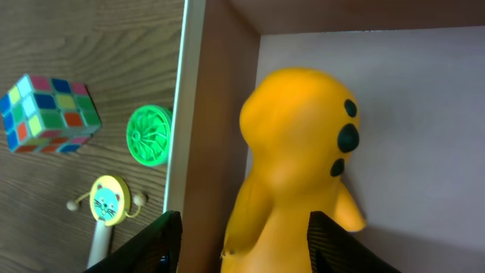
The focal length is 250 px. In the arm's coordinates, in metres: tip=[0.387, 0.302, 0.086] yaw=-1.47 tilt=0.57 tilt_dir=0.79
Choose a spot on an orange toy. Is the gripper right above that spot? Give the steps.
Orange toy: at (299, 160)
Where the gripper would land: (258, 210)
Gap right in the picture ≈ 0.017 m
Gap up in the picture ≈ 0.023 m
Picture right, in the arm's axes = (cos(yaw), sin(yaw)) = (cos(-1.47), sin(-1.47)) = (0.101, -0.995)
Picture up, in the arm's axes = (-sin(yaw), cos(yaw)) = (0.995, 0.101)
Move = gap right × picture right + gap up × picture up = 0.017 × (0.101, -0.995) + 0.023 × (0.995, 0.101) = (0.025, -0.015) m
New position = tip + move = (0.387, 0.302) + (0.025, -0.015) = (0.412, 0.287) m
Length of the move = √(0.025² + (-0.015)²) = 0.029 m
Lined up (within 0.02 m)? 0.029 ≥ 0.02, so no
